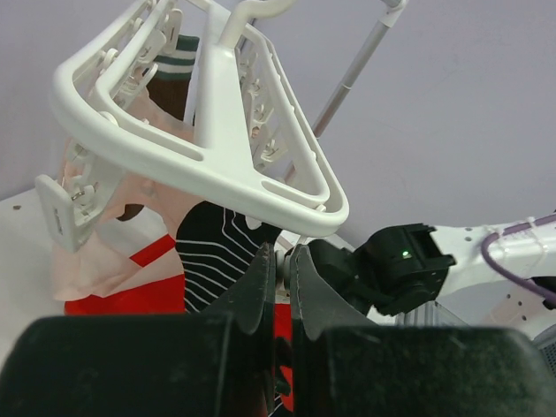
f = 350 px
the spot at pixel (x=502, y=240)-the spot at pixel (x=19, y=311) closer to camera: the spot at pixel (x=502, y=240)
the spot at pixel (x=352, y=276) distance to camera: 35.5 centimetres
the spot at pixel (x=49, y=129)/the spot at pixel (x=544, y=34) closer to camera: the spot at pixel (x=49, y=129)
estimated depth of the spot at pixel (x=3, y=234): 49.0 centimetres
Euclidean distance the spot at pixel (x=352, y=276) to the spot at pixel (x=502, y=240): 17.1 centimetres
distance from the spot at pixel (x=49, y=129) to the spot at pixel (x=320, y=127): 44.8 centimetres
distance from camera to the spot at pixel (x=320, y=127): 63.7 centimetres
